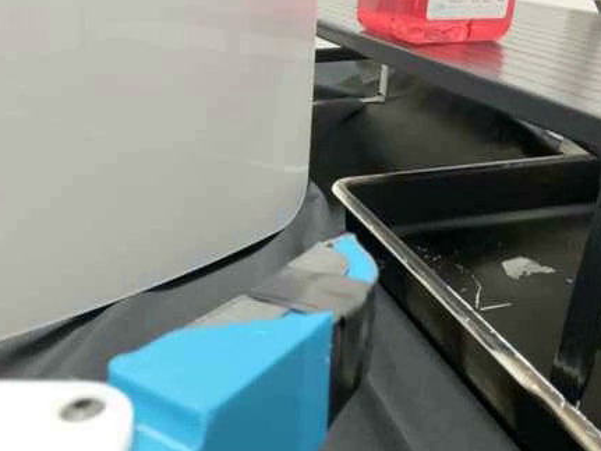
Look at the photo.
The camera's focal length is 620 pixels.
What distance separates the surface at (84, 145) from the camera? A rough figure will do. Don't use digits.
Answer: Twenty-eight centimetres.
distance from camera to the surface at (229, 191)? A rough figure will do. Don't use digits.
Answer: Thirty-six centimetres.
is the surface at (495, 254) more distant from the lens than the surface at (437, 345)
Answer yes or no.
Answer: Yes.
